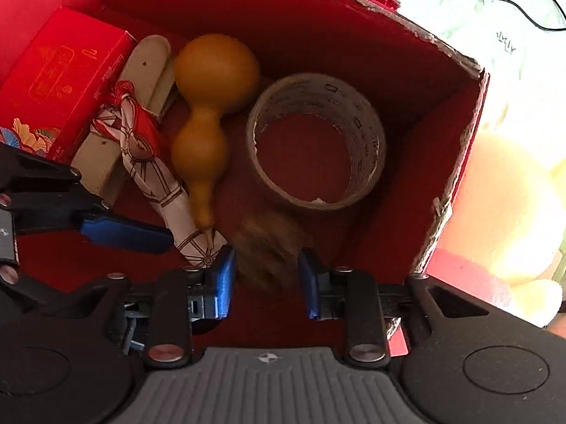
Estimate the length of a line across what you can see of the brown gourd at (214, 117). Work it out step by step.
True size ~ 12.6 cm
Edge pixels: (211, 227), (217, 34)
Size in pixels = sqrt((217 - 211)**2 + (227 - 34)**2) = 193 px
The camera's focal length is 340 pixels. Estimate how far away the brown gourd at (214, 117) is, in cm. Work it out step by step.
Distance from the camera = focal length * true size / size in pixels = 340 * 12.6 / 193 = 22.2 cm
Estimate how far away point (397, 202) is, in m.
0.17
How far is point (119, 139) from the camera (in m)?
0.21
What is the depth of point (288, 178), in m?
0.25
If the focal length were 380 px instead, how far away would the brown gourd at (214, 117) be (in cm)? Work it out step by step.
Distance from the camera = focal length * true size / size in pixels = 380 * 12.6 / 193 = 24.8 cm
